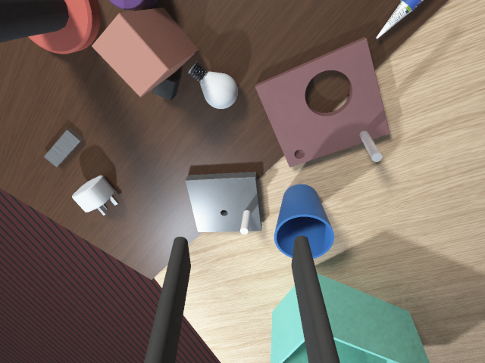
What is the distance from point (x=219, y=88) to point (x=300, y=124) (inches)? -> 4 inches
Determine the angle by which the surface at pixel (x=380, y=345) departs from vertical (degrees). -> 0 degrees
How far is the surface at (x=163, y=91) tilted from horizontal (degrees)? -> 0 degrees
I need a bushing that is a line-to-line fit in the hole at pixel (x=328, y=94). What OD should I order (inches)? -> 2 inches
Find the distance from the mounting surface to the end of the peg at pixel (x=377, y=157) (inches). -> 2 inches
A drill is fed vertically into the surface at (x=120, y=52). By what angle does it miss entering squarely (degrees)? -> 0 degrees
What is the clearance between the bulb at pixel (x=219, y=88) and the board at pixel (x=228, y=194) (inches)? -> 4 inches
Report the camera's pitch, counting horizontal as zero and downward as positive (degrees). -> 58 degrees
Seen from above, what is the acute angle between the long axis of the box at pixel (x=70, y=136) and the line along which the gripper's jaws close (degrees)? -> 42 degrees
